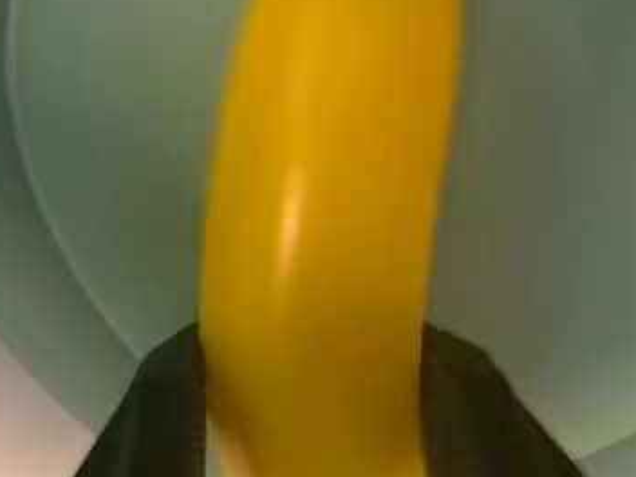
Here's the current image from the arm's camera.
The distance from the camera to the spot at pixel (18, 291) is 13.1 cm.
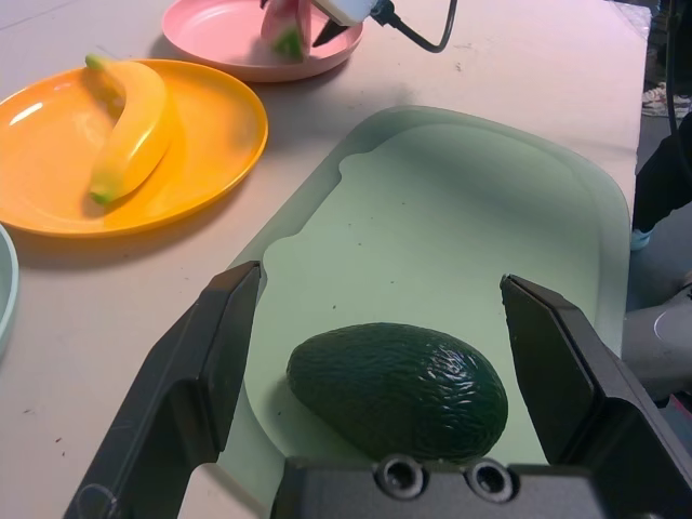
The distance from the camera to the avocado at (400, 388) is 15.6 cm.
